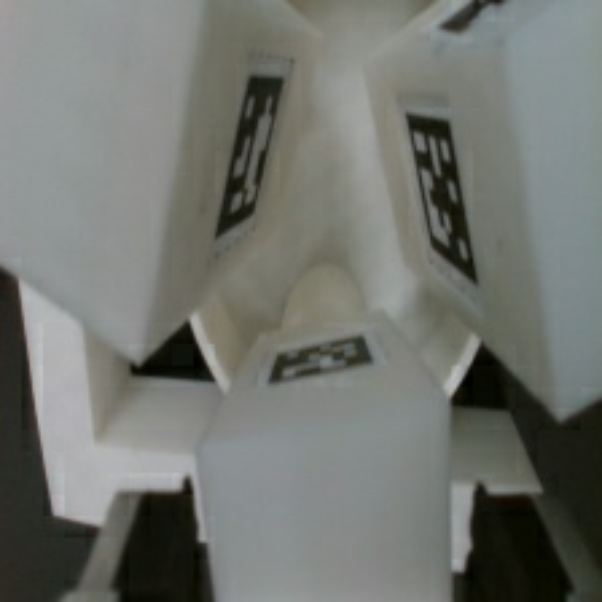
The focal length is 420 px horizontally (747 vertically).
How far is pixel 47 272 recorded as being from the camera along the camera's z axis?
0.066 m

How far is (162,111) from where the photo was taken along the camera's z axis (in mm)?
61

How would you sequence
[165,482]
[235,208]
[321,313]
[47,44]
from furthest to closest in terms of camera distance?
[165,482] → [321,313] → [235,208] → [47,44]

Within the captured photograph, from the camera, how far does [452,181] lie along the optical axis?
82 millimetres

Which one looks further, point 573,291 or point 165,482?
point 165,482

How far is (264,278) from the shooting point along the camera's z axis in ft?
0.500

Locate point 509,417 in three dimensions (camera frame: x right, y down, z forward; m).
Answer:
(0.078, 0.026, 0.164)

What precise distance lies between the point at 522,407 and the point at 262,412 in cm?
13.8

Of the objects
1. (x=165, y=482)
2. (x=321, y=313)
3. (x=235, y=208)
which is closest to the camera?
(x=235, y=208)

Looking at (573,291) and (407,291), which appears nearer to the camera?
(573,291)

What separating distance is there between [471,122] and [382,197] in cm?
7.5

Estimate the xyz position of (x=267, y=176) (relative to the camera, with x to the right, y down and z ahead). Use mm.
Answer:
(-9, -17, 106)

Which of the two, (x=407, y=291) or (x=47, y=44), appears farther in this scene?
(x=407, y=291)

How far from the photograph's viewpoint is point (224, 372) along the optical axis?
124 millimetres

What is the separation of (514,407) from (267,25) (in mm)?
136

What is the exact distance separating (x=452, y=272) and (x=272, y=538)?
2.17 inches

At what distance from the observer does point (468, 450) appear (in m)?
0.151

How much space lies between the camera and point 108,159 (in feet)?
0.204

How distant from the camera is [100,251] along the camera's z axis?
0.065m

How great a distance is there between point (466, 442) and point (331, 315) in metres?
0.064

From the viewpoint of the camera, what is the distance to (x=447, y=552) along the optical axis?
0.062 meters

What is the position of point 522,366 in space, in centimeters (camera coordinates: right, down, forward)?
(3.7, 0.7, 7.3)

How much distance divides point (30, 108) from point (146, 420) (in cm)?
10.4
